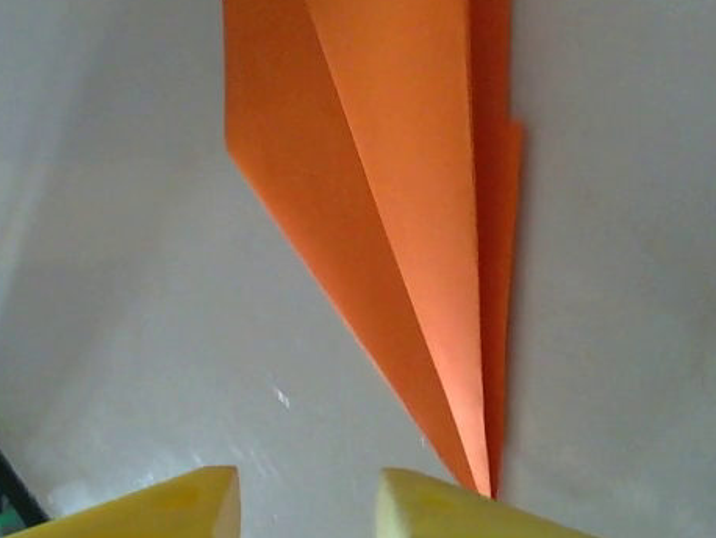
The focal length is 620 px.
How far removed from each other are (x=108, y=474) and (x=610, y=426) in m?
0.233

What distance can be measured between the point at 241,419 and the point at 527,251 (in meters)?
0.120

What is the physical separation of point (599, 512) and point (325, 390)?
80mm

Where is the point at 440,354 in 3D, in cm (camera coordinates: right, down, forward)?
(2.0, 2.2, 15.8)

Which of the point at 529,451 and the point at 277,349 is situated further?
the point at 277,349

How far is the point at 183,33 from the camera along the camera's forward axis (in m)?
0.205

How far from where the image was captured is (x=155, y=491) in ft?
0.259

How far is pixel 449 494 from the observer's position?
0.269 ft

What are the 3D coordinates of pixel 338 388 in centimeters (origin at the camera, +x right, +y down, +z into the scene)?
(-0.6, 3.5, 18.2)

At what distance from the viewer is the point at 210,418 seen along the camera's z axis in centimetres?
22.3

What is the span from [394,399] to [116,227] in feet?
0.474

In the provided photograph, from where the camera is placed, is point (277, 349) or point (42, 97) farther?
point (42, 97)

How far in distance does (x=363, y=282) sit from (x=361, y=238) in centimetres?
1.2

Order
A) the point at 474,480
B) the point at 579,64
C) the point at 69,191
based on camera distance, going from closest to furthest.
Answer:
the point at 579,64
the point at 474,480
the point at 69,191

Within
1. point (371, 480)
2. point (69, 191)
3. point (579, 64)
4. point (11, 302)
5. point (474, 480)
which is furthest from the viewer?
point (11, 302)

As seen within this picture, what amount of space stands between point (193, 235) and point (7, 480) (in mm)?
253

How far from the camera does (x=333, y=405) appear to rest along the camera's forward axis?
184 mm

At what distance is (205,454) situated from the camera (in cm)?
22.8

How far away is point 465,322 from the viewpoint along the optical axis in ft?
0.499

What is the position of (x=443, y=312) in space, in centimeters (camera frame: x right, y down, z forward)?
(2.1, 1.1, 15.6)

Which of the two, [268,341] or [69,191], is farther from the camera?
[69,191]

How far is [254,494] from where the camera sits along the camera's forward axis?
0.697 ft

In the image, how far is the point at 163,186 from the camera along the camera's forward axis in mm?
223
